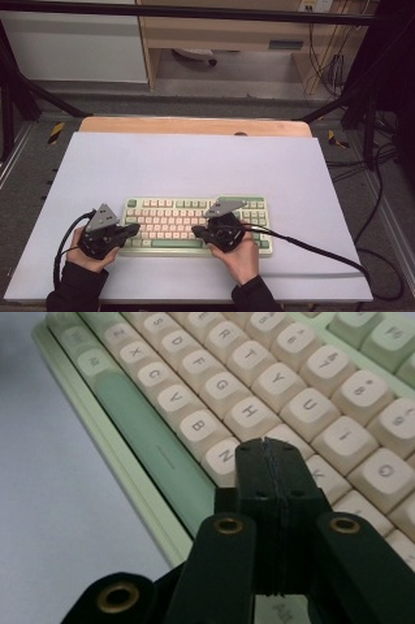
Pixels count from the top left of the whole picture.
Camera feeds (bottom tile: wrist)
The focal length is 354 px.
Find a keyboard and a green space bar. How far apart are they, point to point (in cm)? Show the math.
Keyboard: pixel (279, 373), depth ≈ 14.9 cm
Green space bar: pixel (149, 445), depth ≈ 14.4 cm
Gap across the image ≈ 6.2 cm
Depth gap = 14.9 - 14.4 = 0.5 cm
Total distance = √(gap across the image² + depth gap²) = √(6.2² + 0.5²) = 6.2 cm
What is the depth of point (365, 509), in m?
0.12
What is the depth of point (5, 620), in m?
0.14
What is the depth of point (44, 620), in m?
0.14
